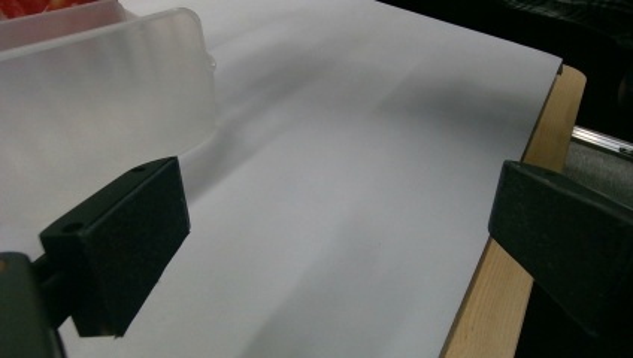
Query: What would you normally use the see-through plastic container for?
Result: Holding or storing things
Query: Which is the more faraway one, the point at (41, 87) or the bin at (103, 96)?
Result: bin at (103, 96)
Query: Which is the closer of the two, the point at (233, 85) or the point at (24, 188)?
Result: point at (24, 188)
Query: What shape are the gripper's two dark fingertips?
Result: They are chunky, roughly rectangular blocks.
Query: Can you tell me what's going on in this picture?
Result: Two dark gripper fingers are held open over a white surface with a wooden edge, next to a translucent plastic container with something red at the top left.
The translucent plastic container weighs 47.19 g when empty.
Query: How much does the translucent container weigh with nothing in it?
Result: 47.19 g
